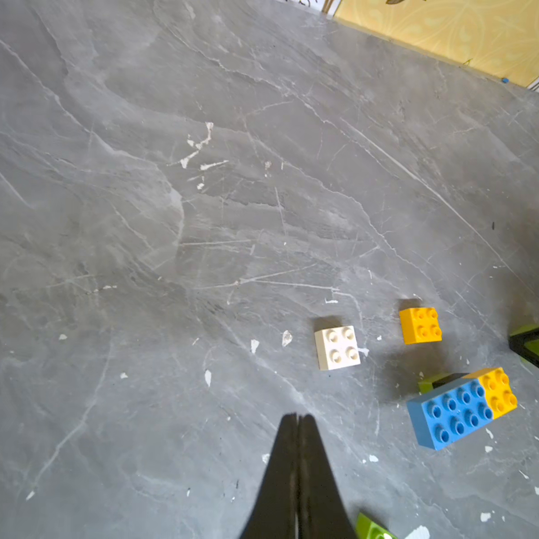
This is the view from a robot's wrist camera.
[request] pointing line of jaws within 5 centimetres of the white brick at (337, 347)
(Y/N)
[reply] N.
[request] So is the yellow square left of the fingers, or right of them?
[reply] Right.
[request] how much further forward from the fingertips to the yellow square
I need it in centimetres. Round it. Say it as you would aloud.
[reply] Twelve centimetres.
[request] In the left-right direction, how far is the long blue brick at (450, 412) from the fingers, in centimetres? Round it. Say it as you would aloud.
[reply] Right: twelve centimetres.
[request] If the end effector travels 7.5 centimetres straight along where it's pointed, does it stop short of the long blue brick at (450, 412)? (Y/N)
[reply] Y.
